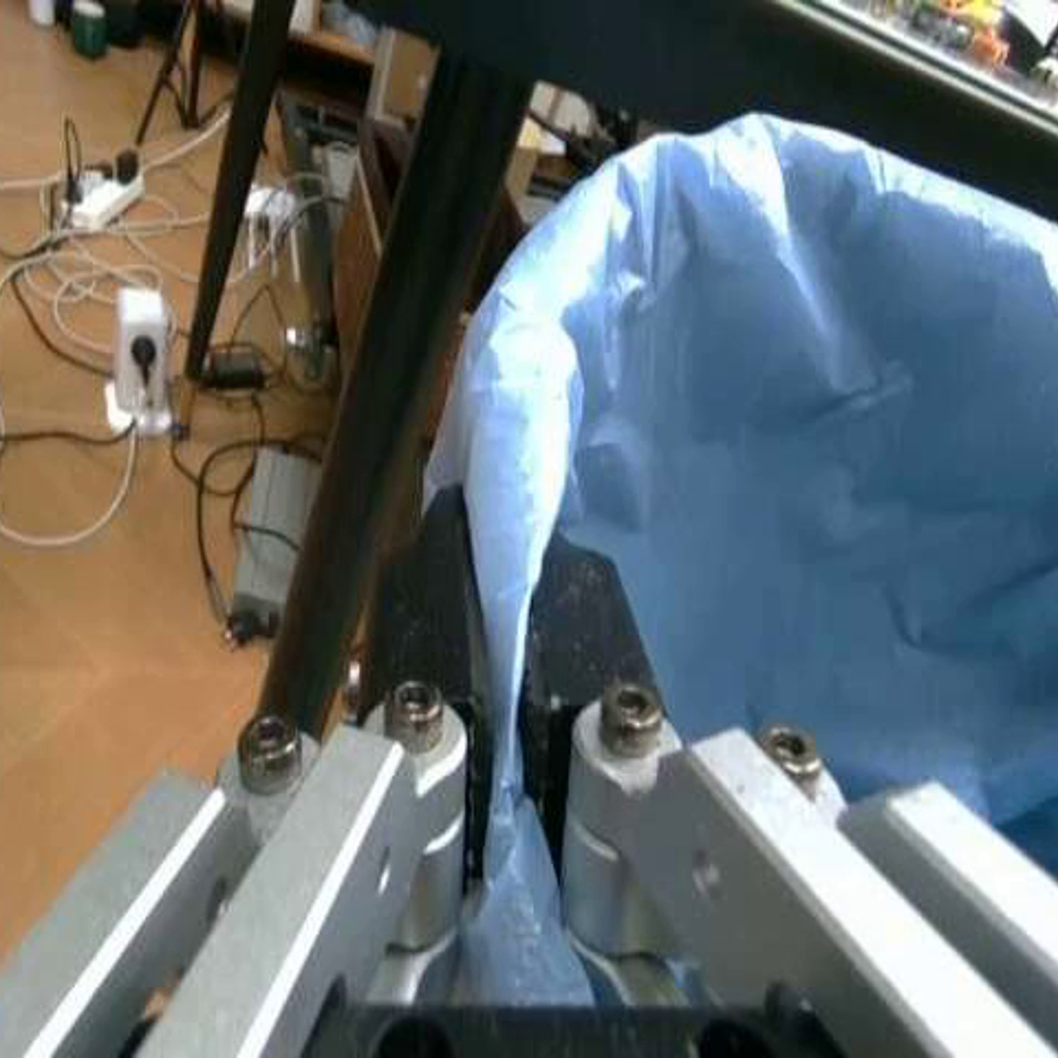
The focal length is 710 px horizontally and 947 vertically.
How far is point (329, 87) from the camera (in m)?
2.146
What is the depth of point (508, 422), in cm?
10.1
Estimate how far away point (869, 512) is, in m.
0.187
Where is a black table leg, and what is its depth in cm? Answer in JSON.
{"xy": [474, 111], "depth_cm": 29.8}
